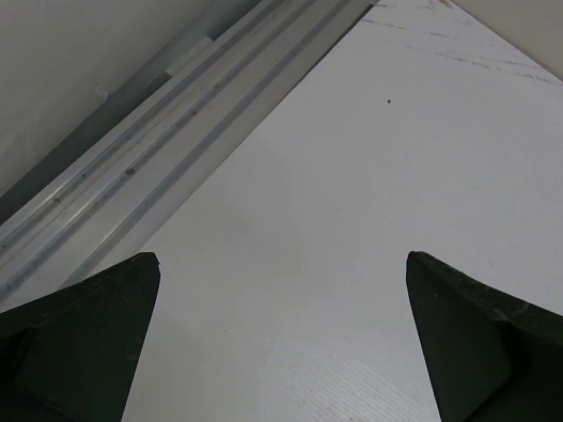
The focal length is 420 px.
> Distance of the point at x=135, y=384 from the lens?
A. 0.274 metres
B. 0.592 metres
A.
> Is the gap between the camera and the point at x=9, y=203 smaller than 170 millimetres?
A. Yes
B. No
B.
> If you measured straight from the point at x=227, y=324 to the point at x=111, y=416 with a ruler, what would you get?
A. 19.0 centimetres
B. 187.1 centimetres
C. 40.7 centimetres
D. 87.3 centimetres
A.
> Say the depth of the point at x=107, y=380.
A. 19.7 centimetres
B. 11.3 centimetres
B.
